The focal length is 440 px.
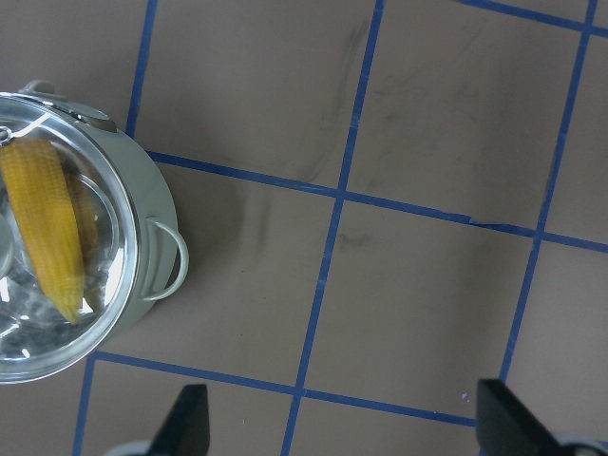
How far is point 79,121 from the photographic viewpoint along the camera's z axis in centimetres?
37.5

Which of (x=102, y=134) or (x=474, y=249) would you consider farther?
(x=474, y=249)

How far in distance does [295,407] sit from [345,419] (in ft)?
0.202

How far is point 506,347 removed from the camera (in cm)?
52.6

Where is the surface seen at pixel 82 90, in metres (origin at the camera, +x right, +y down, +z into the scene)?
(-0.251, -0.148, 0.483)

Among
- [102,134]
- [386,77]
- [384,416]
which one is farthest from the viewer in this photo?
[384,416]

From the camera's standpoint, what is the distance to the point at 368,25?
48.7cm

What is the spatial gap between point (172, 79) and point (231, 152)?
102mm

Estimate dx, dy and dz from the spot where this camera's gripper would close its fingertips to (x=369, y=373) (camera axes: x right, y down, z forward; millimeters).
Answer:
(60, 117, 363)

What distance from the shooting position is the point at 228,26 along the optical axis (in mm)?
482

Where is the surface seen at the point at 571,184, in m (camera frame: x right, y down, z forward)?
(0.305, -0.047, 0.510)

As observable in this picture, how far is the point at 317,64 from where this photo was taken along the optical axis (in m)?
0.489

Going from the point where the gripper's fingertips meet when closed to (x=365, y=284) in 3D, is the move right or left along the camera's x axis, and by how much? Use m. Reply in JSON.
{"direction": "right", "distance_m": 0.054}

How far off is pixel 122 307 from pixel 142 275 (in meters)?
0.031

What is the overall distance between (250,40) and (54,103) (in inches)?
8.39

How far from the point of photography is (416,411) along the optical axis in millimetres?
529

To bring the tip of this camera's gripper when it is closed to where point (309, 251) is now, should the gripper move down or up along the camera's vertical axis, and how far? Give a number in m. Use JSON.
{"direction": "up", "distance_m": 0.030}

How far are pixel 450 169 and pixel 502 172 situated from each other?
6.0 cm

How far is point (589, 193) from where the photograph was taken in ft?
1.679

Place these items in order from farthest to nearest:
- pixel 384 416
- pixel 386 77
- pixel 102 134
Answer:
pixel 384 416
pixel 386 77
pixel 102 134

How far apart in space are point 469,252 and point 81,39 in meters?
0.497

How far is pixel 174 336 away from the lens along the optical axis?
1.676 ft

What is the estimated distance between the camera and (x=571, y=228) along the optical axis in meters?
0.514

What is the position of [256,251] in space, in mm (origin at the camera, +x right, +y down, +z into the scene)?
(-62, 30, 505)

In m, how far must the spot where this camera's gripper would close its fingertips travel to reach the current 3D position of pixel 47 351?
0.340

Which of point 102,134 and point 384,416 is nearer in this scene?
point 102,134
